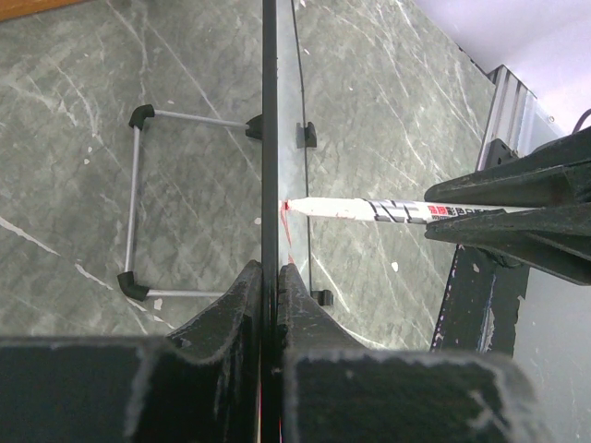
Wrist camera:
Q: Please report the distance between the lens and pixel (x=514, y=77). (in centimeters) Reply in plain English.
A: 70.4 cm.
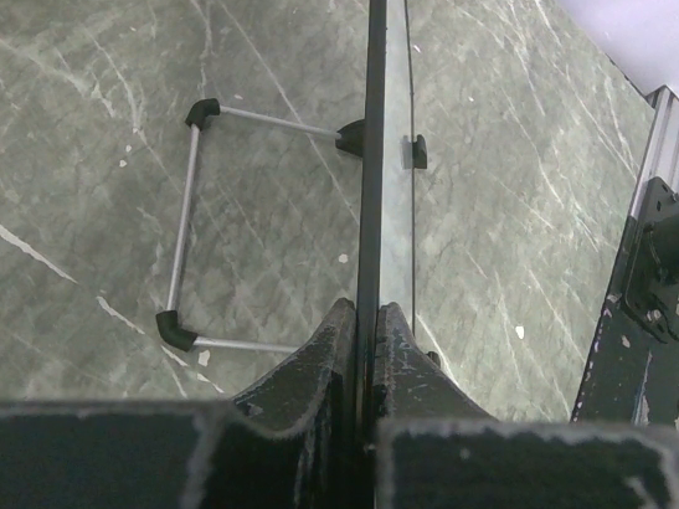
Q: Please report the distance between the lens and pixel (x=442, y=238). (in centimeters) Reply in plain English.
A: 41.1 cm.
